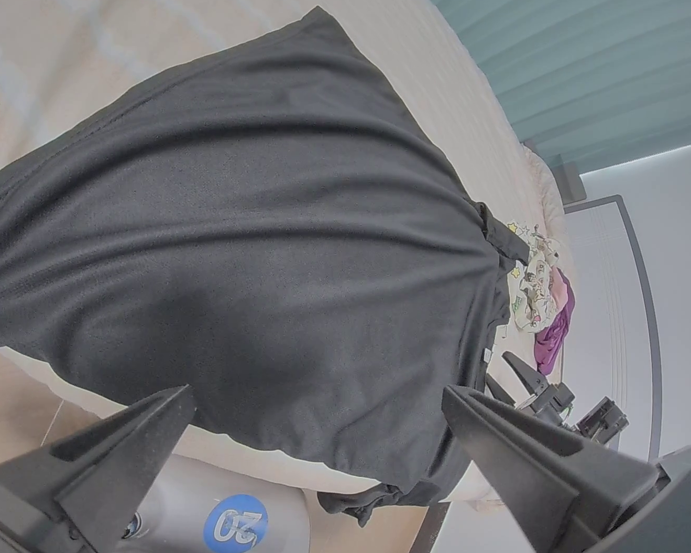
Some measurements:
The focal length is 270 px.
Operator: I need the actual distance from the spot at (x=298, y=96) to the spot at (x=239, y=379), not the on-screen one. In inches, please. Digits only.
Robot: 8.7
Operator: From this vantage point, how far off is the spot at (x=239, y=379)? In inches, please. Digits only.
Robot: 5.7
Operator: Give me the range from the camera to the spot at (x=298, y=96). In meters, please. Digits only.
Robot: 0.200
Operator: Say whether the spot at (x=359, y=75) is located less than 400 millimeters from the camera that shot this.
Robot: Yes
